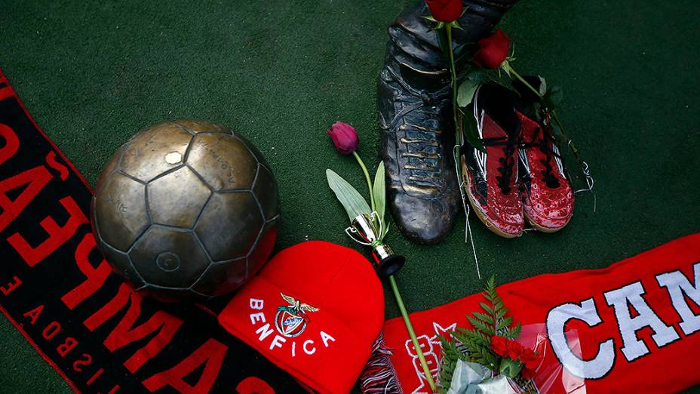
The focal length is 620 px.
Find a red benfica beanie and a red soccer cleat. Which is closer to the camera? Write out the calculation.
Red benfica beanie: pixel (312, 313), depth: about 87.5 cm
Red soccer cleat: pixel (495, 161), depth: about 99.1 cm
Comparison: 87.5 < 99.1
Answer: red benfica beanie
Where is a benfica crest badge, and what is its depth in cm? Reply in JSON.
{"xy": [292, 317], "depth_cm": 87.1}
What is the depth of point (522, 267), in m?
1.01
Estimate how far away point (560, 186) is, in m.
1.01
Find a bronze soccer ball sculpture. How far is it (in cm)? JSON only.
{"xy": [185, 210], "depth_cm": 74.8}
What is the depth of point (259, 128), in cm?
101.9
